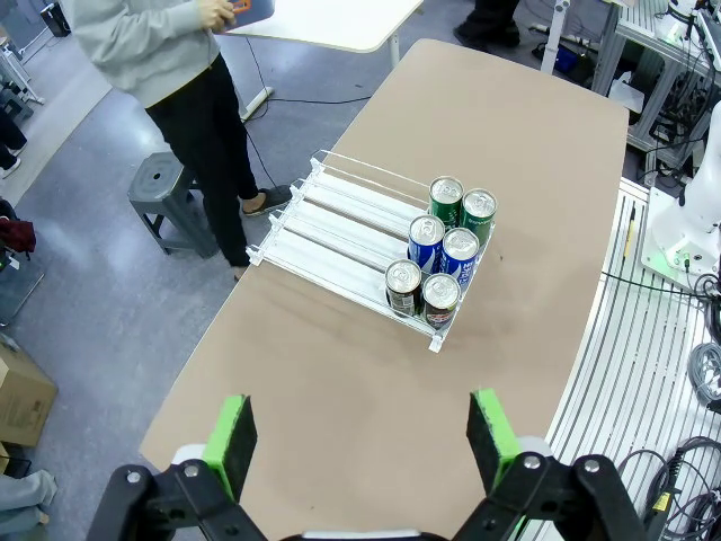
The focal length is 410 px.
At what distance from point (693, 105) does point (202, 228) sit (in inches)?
100.85

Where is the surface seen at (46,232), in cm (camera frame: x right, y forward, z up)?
(-201.3, 202.6, 26.3)

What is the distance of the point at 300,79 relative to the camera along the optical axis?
225.9 centimetres

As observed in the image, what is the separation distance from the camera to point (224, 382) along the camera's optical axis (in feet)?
2.132

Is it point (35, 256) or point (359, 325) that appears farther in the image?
point (35, 256)

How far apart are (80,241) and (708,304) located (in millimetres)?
2766

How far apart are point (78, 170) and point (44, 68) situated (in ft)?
8.401

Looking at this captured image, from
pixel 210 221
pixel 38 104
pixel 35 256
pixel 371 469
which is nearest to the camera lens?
pixel 371 469

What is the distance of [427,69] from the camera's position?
914 mm

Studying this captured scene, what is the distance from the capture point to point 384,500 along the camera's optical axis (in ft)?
1.798

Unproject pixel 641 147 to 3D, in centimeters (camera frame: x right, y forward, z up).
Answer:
(141.3, 163.7, 64.1)

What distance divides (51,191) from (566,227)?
297.7 cm

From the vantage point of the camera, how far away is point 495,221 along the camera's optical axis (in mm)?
720

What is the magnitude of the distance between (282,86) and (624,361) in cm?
226.8

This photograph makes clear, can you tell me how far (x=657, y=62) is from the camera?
153.0 cm

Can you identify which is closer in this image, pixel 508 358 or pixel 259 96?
pixel 508 358

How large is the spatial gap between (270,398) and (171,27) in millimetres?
857

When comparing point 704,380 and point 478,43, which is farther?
point 478,43

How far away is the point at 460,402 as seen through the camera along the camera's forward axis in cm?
59.9

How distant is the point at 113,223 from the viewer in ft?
6.442

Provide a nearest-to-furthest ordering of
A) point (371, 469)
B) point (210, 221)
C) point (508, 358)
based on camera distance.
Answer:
point (371, 469) < point (508, 358) < point (210, 221)

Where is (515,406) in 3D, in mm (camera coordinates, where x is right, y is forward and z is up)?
(242, 585, -208)

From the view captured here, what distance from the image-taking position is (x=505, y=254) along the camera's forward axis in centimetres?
69.3
